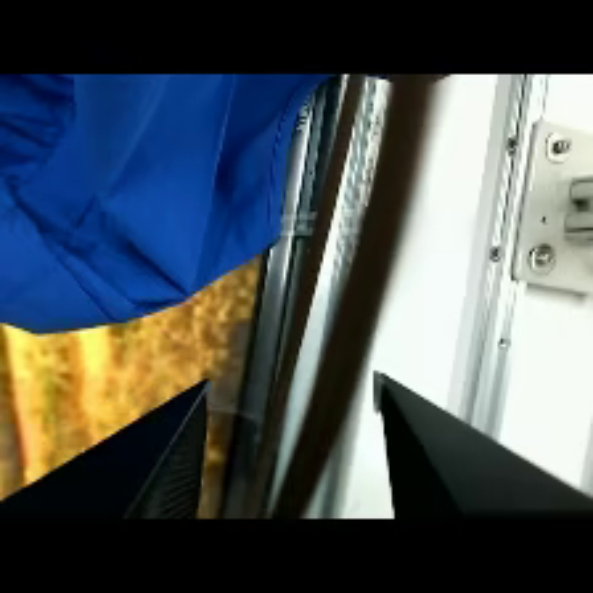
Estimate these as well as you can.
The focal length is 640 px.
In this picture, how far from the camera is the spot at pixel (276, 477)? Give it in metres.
0.377 metres
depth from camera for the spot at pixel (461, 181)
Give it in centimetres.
39.7 centimetres
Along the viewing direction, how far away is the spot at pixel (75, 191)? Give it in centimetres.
30.0 centimetres
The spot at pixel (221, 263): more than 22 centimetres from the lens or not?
yes
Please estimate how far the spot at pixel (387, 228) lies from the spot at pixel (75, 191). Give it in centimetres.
18.4 centimetres
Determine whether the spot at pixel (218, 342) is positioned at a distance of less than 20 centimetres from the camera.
no
